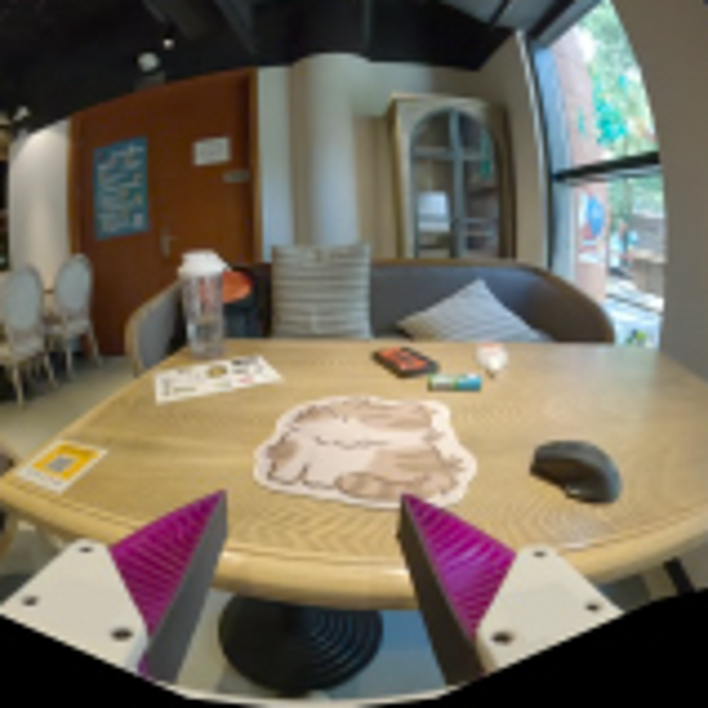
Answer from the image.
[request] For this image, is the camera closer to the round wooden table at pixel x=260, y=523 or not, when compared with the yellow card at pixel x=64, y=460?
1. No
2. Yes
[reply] 2.
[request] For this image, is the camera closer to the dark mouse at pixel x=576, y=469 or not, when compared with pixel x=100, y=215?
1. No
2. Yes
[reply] 2.
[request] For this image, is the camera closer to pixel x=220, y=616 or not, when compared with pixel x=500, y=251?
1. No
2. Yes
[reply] 2.
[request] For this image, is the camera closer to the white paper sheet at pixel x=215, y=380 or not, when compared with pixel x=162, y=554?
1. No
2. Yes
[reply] 1.
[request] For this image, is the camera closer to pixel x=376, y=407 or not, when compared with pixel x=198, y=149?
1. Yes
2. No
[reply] 1.
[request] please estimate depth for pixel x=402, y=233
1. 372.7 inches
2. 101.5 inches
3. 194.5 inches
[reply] 2.
